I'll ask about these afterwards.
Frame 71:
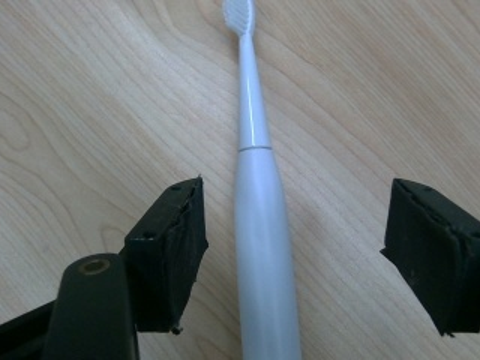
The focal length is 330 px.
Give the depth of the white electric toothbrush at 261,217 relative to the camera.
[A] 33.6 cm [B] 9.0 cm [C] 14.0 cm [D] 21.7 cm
[C] 14.0 cm
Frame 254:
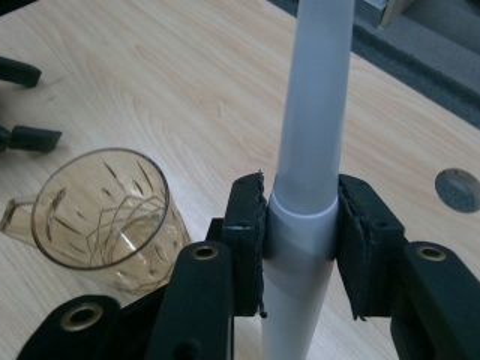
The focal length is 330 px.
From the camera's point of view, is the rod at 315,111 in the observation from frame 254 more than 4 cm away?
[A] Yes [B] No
[A] Yes
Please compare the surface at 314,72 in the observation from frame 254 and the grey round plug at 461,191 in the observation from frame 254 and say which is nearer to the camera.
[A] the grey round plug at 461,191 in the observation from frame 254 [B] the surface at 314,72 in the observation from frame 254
[B] the surface at 314,72 in the observation from frame 254
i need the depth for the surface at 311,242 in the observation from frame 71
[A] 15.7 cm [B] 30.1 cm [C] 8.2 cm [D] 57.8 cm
[A] 15.7 cm
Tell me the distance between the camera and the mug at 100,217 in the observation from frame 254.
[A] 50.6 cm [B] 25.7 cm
[B] 25.7 cm
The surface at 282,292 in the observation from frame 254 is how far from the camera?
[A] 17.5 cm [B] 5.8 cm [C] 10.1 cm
[C] 10.1 cm
